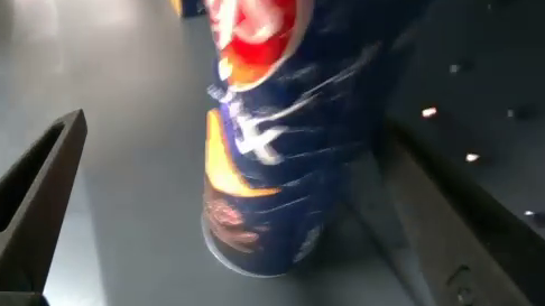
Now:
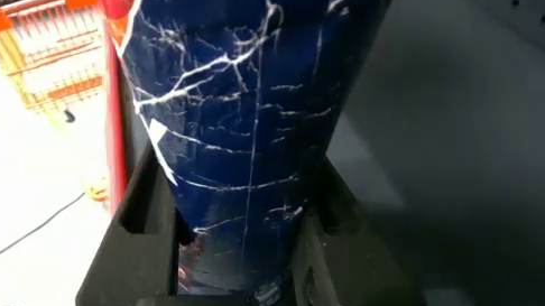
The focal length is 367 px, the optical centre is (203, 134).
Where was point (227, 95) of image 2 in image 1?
moved
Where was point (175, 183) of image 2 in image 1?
on the gripper
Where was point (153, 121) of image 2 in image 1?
moved
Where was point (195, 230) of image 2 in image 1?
on the gripper
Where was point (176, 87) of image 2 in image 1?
moved
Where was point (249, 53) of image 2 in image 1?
moved
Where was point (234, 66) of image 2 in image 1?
moved
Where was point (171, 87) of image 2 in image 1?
moved
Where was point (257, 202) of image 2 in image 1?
on the gripper
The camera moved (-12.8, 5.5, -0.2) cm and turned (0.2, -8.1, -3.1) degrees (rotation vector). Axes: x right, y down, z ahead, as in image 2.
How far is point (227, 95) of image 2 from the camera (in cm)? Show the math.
Match in image 1: it moved, so can't triangulate
Depth ≈ 5.9 cm
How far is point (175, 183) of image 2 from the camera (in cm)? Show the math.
Match in image 1: it moves with the camera, so can't triangulate
Depth ≈ 8.0 cm
